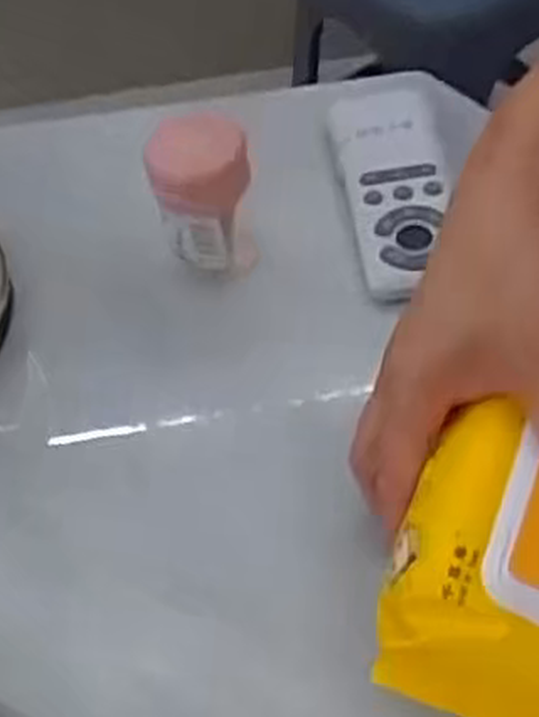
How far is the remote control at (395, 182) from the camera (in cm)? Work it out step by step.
Edge pixels: (355, 93), (406, 300)
Real size across the line of sight ≈ 11.3 cm
Size in the image = √((406 − 355)² + (300 − 93)²) = 213 px
Focal length ≈ 1040 px
Depth = focal length × real size ÷ size in the image = 1040 × 11.3 ÷ 213 = 55.2 cm
